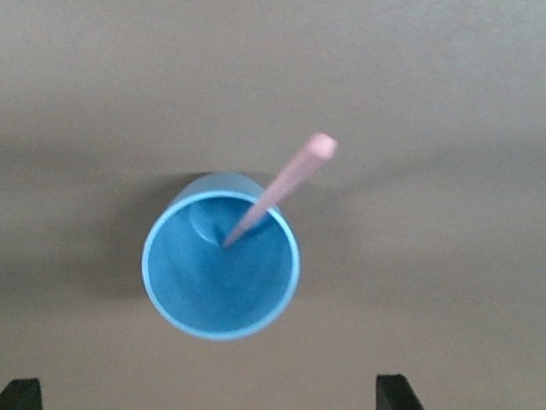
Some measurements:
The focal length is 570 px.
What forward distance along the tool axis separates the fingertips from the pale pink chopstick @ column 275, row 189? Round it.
6in
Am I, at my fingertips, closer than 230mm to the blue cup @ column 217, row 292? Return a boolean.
true
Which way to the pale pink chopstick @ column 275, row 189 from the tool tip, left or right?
right
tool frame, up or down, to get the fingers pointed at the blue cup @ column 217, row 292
down
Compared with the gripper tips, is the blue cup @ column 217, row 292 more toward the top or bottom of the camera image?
top
